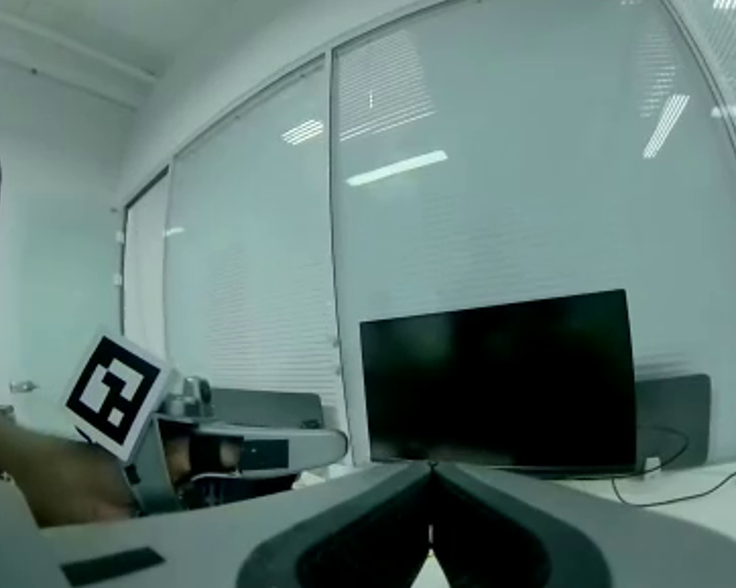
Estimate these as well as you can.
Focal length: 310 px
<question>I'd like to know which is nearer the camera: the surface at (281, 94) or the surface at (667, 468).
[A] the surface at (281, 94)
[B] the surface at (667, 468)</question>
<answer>B</answer>
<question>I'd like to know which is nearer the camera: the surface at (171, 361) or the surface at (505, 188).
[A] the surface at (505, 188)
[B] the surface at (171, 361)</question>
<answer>A</answer>
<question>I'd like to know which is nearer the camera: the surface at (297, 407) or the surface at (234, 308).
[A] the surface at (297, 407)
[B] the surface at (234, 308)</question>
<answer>A</answer>
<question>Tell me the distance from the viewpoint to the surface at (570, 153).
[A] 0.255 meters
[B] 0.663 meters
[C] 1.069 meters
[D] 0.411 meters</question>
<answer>B</answer>
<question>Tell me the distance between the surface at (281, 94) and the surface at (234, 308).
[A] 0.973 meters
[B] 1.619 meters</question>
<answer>A</answer>
